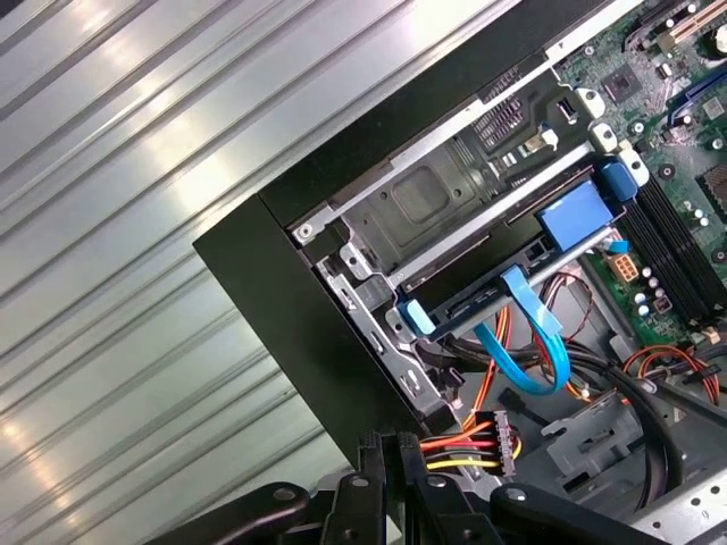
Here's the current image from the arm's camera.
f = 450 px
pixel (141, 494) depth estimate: 38.2 cm
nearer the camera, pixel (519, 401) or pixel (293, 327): pixel (293, 327)
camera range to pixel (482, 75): 17.7 cm
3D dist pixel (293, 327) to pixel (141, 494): 30.2 cm
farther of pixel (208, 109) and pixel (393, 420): pixel (208, 109)
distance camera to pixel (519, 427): 36.1 cm
